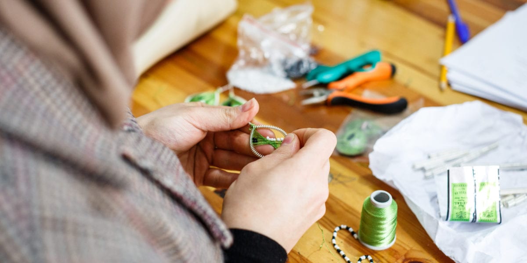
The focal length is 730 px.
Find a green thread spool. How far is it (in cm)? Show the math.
Pixel: (378, 221)
Opposite edges: (375, 250), (381, 190)
Size in the image = sqrt((381 - 375)^2 + (250 - 190)^2) = 60 px
Physical size: about 5.3 cm
Depth = focal length * physical size / size in the image = 730 * 5.3 / 60 = 64.5 cm
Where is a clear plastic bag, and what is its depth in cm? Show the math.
Pixel: (271, 49)
Opposite edges: (240, 87), (307, 3)
Size in the image = sqrt((307 - 240)^2 + (87 - 3)^2) = 107 px
Physical size: about 13.0 cm
Depth = focal length * physical size / size in the image = 730 * 13.0 / 107 = 88.7 cm
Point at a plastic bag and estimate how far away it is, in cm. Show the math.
Pixel: (368, 129)
Opposite edges: (335, 149), (421, 99)
Size in the image = sqrt((421 - 335)^2 + (149 - 99)^2) = 99 px
Physical size: about 10.5 cm
Depth = focal length * physical size / size in the image = 730 * 10.5 / 99 = 77.4 cm
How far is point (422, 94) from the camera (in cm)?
82.4
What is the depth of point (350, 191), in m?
0.707
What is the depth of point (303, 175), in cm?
59.3
